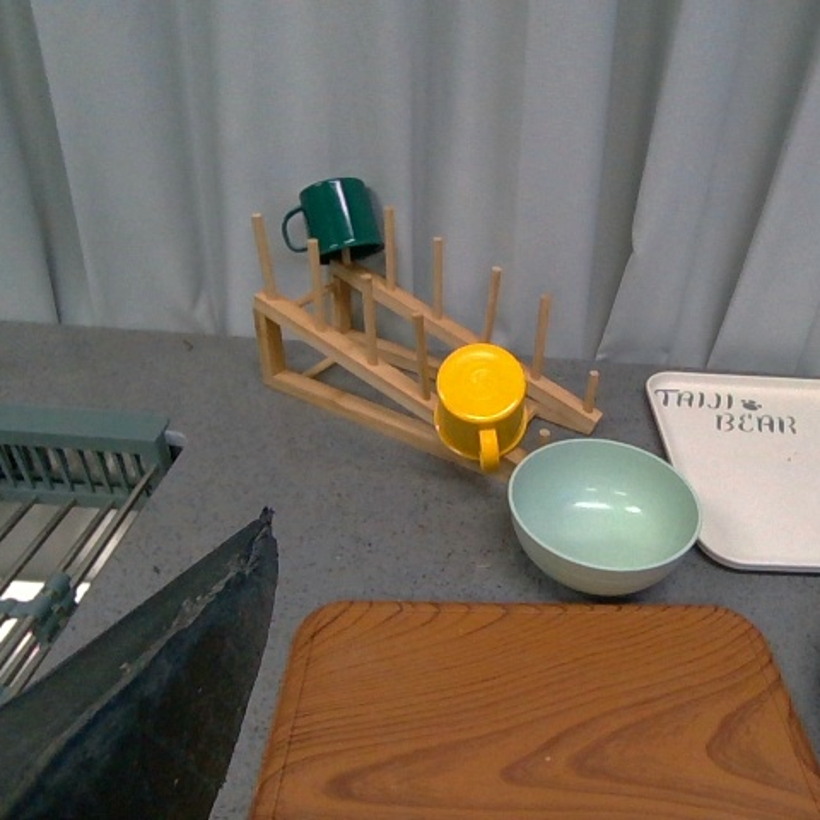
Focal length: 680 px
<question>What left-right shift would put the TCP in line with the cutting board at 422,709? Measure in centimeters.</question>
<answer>left by 5.0 centimeters</answer>
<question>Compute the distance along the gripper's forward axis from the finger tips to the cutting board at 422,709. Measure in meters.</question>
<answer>~0.175 meters</answer>
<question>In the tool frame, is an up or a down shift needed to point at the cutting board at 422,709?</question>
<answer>down</answer>
